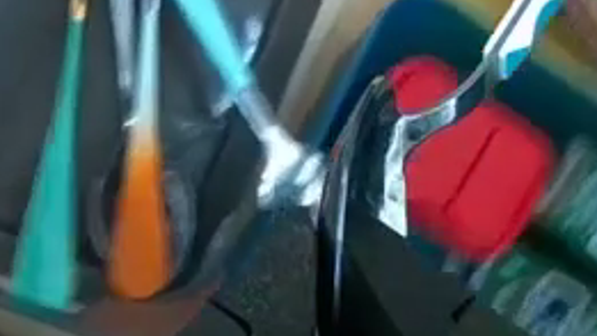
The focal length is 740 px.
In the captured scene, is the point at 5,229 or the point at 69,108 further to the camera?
the point at 5,229

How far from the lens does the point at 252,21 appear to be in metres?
0.327

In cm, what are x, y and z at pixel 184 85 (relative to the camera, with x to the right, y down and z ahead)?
(-5.0, -3.6, 31.9)

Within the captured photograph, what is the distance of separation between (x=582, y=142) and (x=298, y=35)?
12.7 centimetres

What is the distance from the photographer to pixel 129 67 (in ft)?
0.972

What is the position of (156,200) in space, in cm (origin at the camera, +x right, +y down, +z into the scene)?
(-5.6, 1.2, 29.1)

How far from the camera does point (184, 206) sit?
29.7 cm

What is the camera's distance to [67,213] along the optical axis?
0.262 meters

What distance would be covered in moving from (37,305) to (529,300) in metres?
0.196

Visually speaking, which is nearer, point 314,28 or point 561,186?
point 561,186

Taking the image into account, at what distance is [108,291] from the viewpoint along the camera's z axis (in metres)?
0.295

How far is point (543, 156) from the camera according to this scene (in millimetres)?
268

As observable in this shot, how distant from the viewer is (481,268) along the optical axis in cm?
30.3

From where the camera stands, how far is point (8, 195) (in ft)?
0.996

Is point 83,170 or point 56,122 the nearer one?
point 56,122

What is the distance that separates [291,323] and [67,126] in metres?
0.219

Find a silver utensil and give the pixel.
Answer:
[529,12]

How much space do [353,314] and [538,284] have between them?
253 mm
